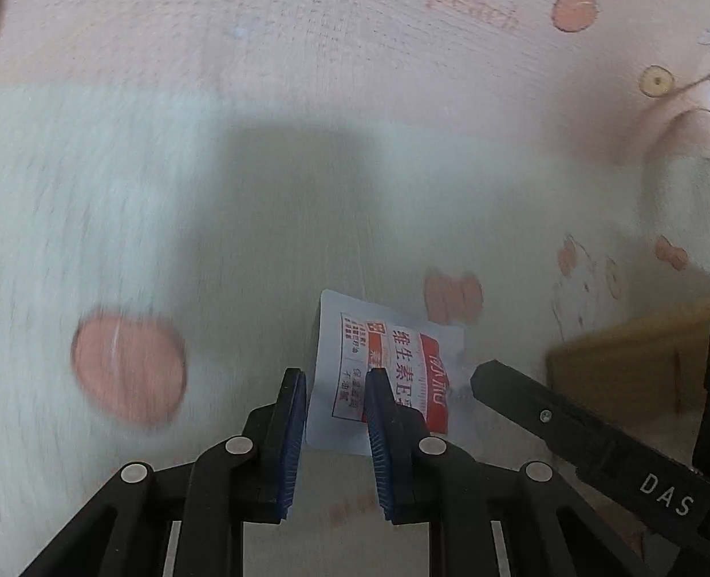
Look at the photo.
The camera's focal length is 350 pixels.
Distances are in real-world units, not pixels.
(1) How far apart, point to point, are the point at 399,454 and the point at 392,572? Round it.
Solution: About 18 centimeters.
(2) how far away is the point at 356,569 from the camera in this shot
Round it.
Solution: About 17 centimeters.
(3) How do the point at 392,572 and the point at 135,497 compare, which is closer to the camera?
Solution: The point at 135,497.
(4) How far off is the point at 362,146 from whoever took this picture? Round it.
Solution: About 24 centimeters.
(5) From the camera, how far is the point at 198,196? Round it.
Solution: About 19 centimeters.
